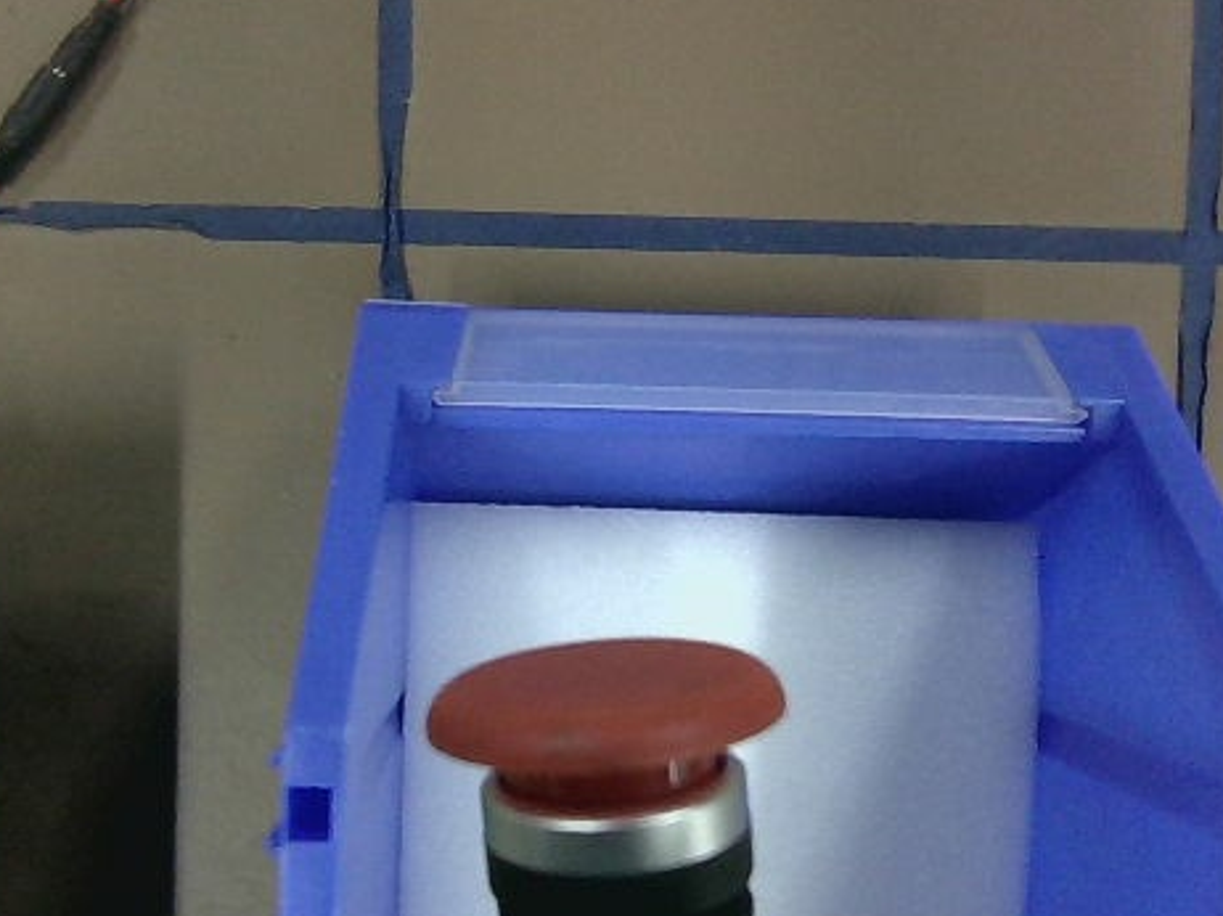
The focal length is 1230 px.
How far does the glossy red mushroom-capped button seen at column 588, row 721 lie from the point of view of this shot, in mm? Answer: That's 132 mm.
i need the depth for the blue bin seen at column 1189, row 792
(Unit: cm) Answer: It's about 26.8 cm away.
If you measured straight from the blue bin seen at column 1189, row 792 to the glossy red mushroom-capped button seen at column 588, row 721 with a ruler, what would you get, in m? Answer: approx 0.196 m
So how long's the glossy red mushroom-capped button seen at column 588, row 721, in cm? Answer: That's around 3.9 cm.
